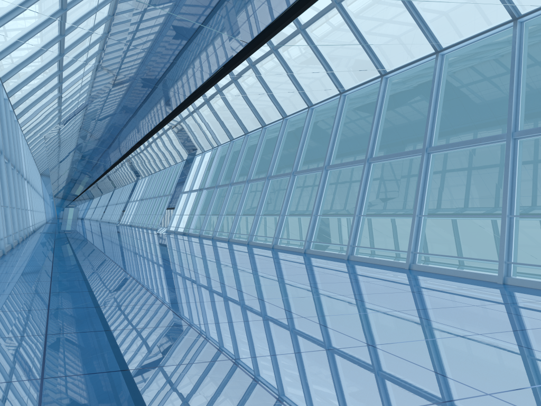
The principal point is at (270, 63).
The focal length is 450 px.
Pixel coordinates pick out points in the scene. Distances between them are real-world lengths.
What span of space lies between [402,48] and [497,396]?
7.53 m

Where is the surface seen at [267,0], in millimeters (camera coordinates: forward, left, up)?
(6108, 40, 856)

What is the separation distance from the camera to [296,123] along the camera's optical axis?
40965 mm

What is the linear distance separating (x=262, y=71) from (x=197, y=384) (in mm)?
7186

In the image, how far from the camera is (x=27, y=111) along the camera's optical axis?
651 inches

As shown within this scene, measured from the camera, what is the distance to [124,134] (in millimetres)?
16802

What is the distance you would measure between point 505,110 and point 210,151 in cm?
4233

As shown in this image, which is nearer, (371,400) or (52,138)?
(371,400)

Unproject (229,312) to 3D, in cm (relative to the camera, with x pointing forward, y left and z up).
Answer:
(401, 37, -223)

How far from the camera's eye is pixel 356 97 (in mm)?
46421

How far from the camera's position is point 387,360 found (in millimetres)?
2720

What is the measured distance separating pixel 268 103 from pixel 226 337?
10218mm

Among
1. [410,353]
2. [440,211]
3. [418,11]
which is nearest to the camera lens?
[410,353]

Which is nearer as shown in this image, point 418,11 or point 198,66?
point 418,11

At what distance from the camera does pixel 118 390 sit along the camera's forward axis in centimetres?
214

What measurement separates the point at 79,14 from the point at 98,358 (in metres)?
6.22

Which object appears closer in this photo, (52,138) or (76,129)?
(76,129)

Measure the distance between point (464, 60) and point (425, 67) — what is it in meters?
5.66

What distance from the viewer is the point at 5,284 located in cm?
523

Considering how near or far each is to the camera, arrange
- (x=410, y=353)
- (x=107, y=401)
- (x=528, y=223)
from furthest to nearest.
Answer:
(x=528, y=223)
(x=410, y=353)
(x=107, y=401)

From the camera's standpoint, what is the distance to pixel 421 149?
933 centimetres

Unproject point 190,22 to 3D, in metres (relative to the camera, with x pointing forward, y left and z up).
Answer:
(7.18, 1.28, 0.66)

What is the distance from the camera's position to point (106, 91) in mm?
11917
